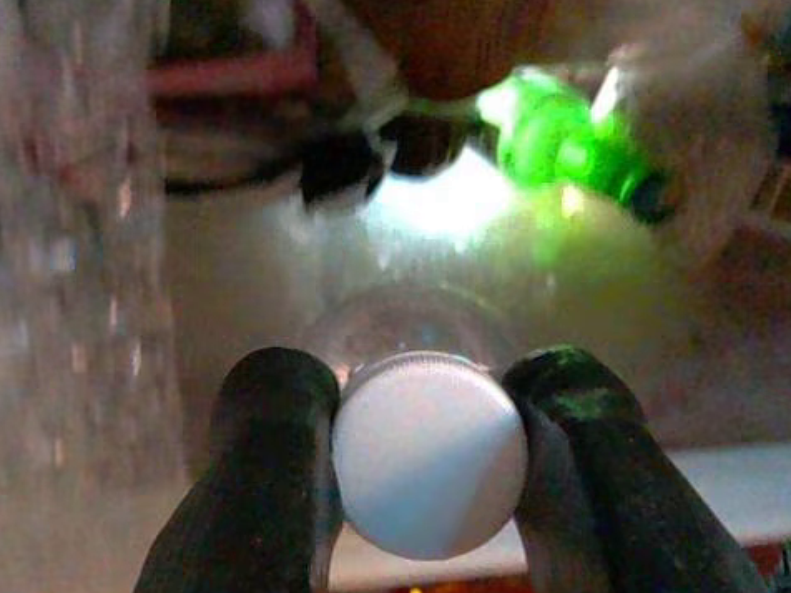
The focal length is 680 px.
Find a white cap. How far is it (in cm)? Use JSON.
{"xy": [429, 445], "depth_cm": 8.8}
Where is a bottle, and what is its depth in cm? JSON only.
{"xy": [552, 137], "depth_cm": 42.0}
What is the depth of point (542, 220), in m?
0.416
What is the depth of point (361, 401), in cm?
8.8
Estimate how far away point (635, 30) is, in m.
0.400
